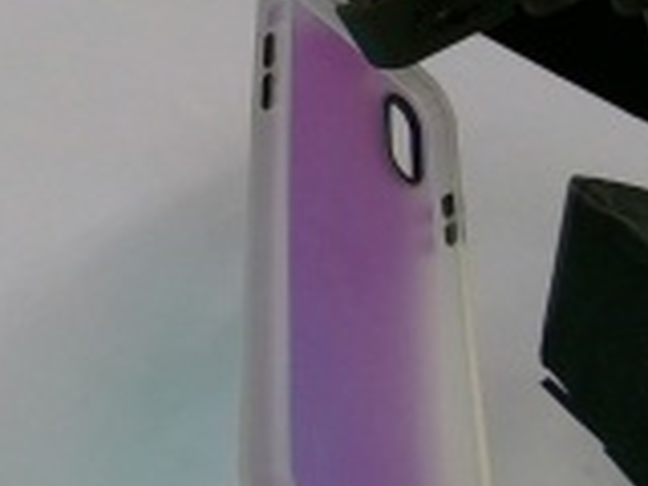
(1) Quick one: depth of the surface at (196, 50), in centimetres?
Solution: The surface at (196, 50) appears at a camera distance of 47.4 cm.
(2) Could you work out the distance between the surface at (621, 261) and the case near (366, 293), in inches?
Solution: The surface at (621, 261) and the case near (366, 293) sit about 4.4 in from each other.
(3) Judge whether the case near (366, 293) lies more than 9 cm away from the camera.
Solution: yes
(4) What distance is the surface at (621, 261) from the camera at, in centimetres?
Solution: Looking through the camera, the surface at (621, 261) is about 10.0 cm away.
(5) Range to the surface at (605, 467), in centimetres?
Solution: Relative to the camera, the surface at (605, 467) sits at a depth of 34.7 cm.
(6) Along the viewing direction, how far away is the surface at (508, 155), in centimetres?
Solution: In camera coordinates, the surface at (508, 155) has a depth of 49.2 cm.
